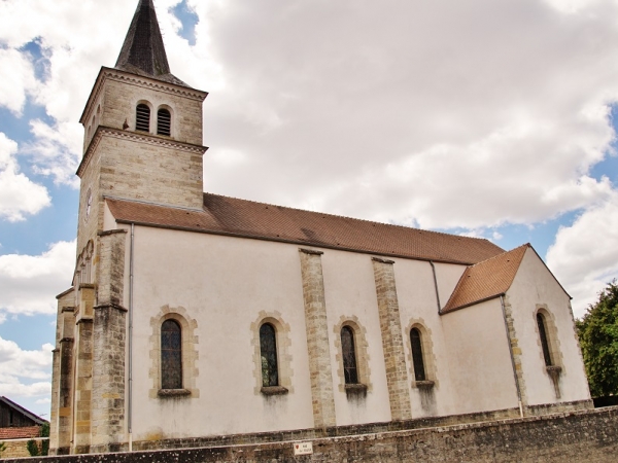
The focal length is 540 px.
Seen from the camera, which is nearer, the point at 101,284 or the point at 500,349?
the point at 101,284

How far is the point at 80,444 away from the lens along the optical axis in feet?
49.8

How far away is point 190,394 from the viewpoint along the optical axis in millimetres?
16423

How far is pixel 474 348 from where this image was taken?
2216cm

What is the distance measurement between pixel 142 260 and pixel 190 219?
2833 mm

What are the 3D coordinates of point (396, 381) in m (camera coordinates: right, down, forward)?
(3.29, 5.67, 20.46)

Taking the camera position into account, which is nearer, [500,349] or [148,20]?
[500,349]

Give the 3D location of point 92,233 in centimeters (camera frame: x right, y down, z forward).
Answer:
(-786, 6, 1978)

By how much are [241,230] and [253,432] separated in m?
7.08

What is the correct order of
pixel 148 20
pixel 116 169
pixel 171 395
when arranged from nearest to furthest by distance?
pixel 171 395 → pixel 116 169 → pixel 148 20

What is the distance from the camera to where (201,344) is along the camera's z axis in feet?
56.6

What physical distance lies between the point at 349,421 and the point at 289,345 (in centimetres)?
342

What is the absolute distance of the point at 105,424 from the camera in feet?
47.8

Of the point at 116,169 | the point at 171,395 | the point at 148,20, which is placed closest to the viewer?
the point at 171,395

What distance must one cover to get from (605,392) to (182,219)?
2511 centimetres

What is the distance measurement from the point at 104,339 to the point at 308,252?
315 inches

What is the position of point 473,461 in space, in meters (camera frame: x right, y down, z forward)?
(3.75, 5.26, 12.33)

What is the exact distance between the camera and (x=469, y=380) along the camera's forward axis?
22.0 m

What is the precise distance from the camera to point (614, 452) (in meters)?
14.7

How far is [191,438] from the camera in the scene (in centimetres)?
1573

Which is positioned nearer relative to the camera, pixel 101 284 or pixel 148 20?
pixel 101 284

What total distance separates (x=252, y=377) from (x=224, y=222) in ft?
19.4

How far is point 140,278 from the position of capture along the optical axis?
1710 cm
